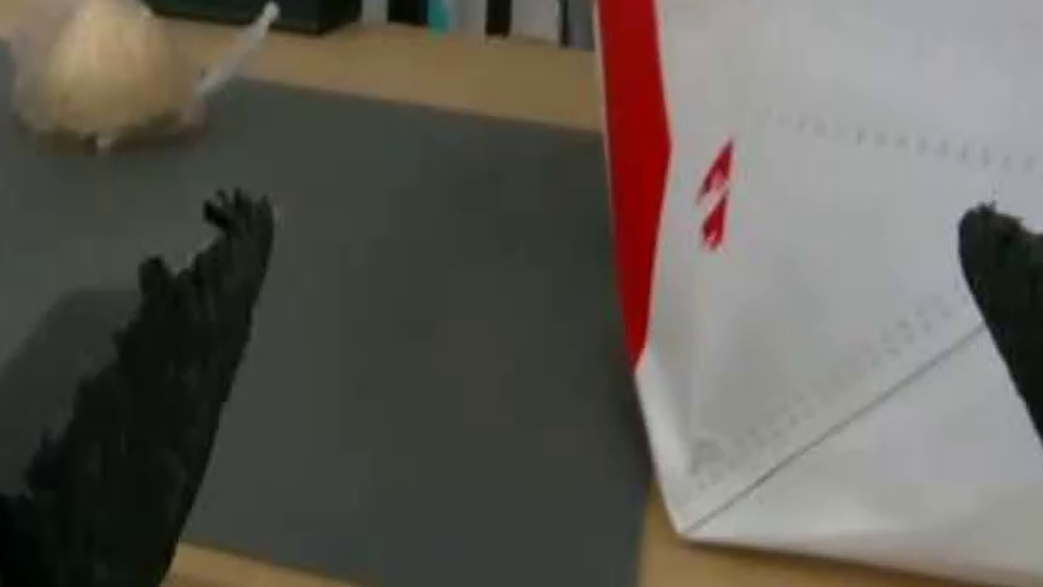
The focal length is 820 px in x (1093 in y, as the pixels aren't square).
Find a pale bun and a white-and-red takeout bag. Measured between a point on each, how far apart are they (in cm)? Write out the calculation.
Pale bun: at (101, 61), depth: about 46.5 cm
White-and-red takeout bag: at (966, 61), depth: about 19.7 cm
Offset across the image: about 35.6 cm
Depth offset = 46.5 - 19.7 = 26.8 cm
Total distance = sqrt(offset across the image^2 + depth offset^2) = sqrt(35.6^2 + 26.8^2) = 44.6 cm
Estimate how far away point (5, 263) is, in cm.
35.6
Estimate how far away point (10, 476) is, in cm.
7.4
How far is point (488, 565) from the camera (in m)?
0.22
